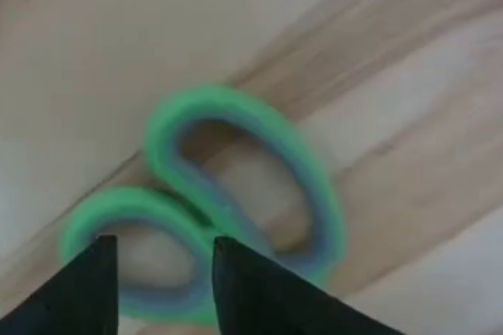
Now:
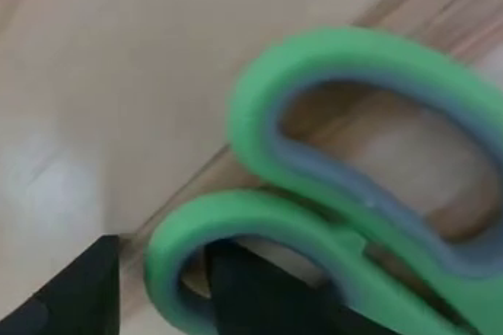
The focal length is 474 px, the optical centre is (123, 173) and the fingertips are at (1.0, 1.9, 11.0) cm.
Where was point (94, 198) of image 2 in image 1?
[22, 190]
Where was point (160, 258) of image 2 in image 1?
[72, 230]
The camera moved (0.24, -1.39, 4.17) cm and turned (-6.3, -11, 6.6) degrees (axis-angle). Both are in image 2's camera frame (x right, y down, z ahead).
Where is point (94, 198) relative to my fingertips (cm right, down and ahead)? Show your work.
Same point in image 1: (22, 190)
Lens distortion: small
Corrected for the turn = (22, 190) rotated by (6.3, 11, -6.6) degrees = (114, 144)
Shift in y = 144 − 198 = -54 px
Pixels from centre = 144 − 173 = -29 px
Depth = (focal length × move down − pixels from centre × move ahead) ÷ shift = (474 × (-1.39) − (-29) × 4.17) ÷ (-54) = (-658.86 − (-120.93)) ÷ (-54) = -537.93 ÷ (-54) = 10.0 cm
Right of the camera = (x − centre x) × depth ÷ focal length = (94 − 123) × 10.0 ÷ 474 = -0.6 cm
Down from the camera = (y − centre y) × depth ÷ focal length = (198 − 173) × 10.0 ÷ 474 = 0.5 cm
Offset = (right, down, depth) − fingertips = (-0.6, 0.5, 10.0) − (1.0, 1.9, 11.0) = (-1.6, -1.4, -1.0) cm
Is that point where the fingertips would close? maybe
